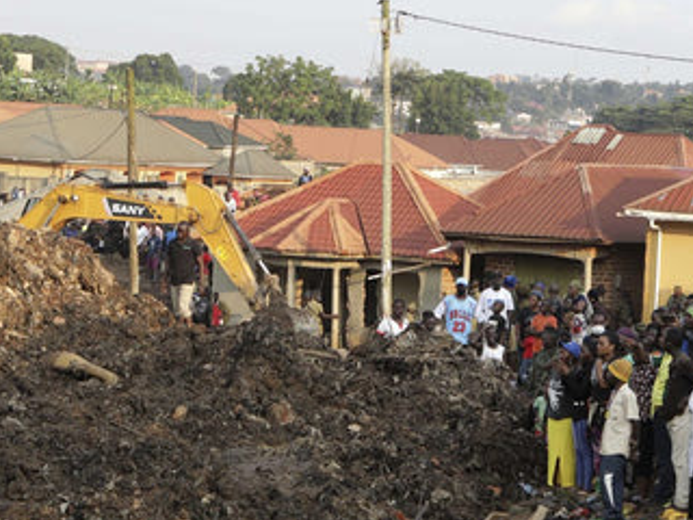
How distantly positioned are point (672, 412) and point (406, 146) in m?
59.4

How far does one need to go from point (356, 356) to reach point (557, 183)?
12177mm

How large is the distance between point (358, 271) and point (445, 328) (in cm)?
976

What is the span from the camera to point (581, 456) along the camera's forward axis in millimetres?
14618

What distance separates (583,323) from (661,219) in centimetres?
1078

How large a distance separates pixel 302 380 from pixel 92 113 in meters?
40.7

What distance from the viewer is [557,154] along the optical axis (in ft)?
124

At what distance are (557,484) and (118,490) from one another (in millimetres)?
4060

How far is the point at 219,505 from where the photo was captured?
1406 centimetres

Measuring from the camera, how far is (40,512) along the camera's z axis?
553 inches

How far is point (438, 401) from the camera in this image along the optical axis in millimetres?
17370

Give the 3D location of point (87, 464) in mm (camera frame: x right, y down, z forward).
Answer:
(-2419, 1916, 15006)

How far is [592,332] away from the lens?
15.2 m

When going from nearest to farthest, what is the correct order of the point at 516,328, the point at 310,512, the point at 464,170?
the point at 310,512, the point at 516,328, the point at 464,170

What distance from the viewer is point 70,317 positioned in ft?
67.5

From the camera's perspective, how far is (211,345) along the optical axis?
18532 mm

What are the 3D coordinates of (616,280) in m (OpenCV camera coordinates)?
(5.05, 0.38, 29.72)

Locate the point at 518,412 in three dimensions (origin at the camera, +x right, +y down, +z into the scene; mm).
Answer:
(1820, 1613, 16776)

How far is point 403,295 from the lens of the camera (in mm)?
30440

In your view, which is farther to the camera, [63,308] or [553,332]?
[63,308]

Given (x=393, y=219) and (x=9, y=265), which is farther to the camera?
(x=393, y=219)

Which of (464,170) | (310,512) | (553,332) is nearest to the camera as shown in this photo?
(310,512)
